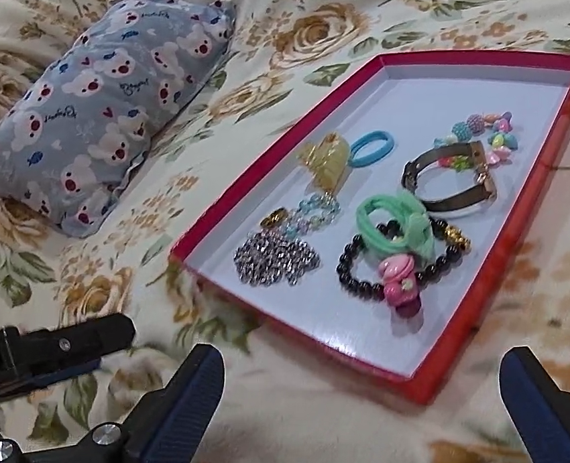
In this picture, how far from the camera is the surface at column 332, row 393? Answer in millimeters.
174
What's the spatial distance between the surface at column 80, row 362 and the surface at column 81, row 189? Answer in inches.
20.8
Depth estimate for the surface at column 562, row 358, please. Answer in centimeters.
12.9
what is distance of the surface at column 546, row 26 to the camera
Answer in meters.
0.341
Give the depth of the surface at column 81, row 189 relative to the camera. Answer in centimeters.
61.2
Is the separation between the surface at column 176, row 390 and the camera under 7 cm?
No.
